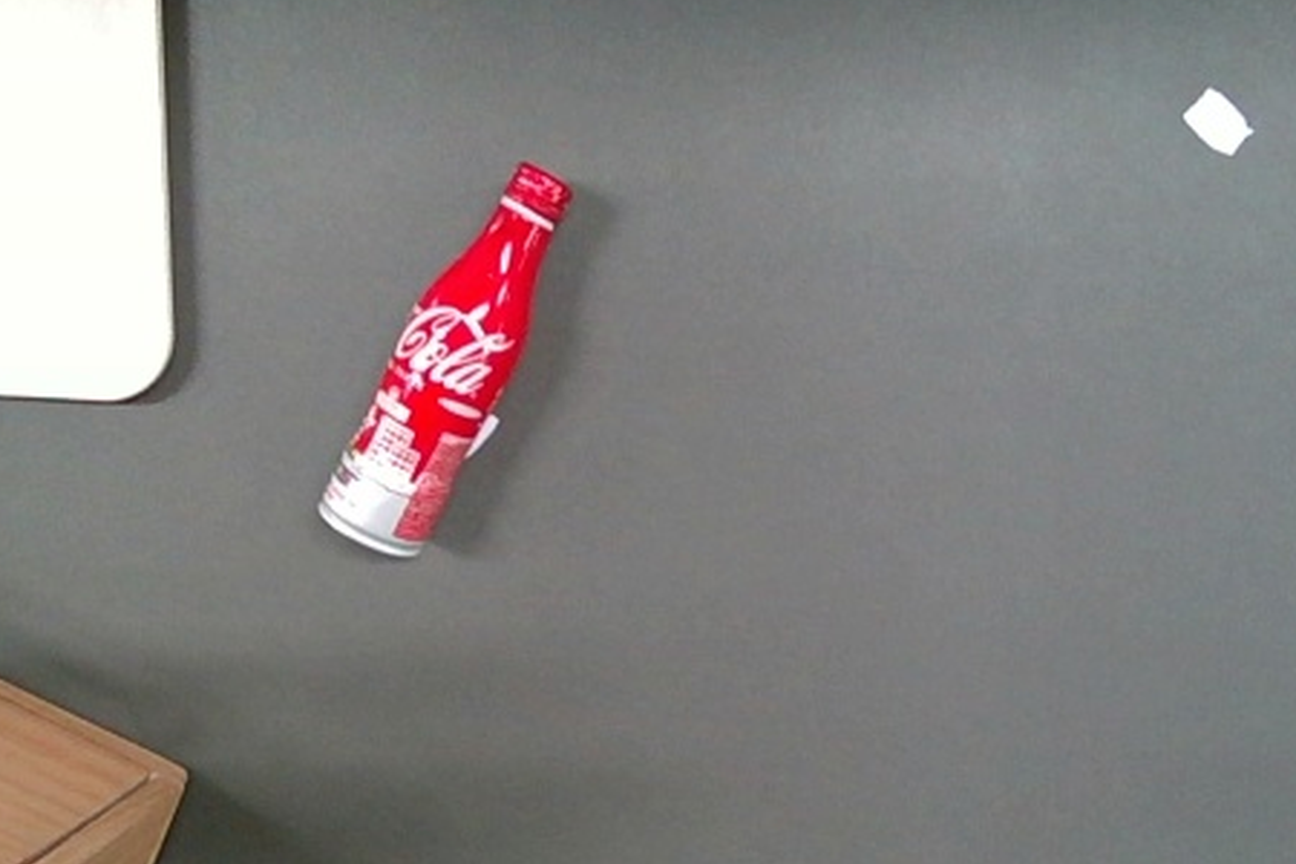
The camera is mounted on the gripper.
Based on the photo, the length of the bottle seen at x=442, y=372 is estimated at 7.4 inches.
The bottle seen at x=442, y=372 is roughly 2.0 inches across.
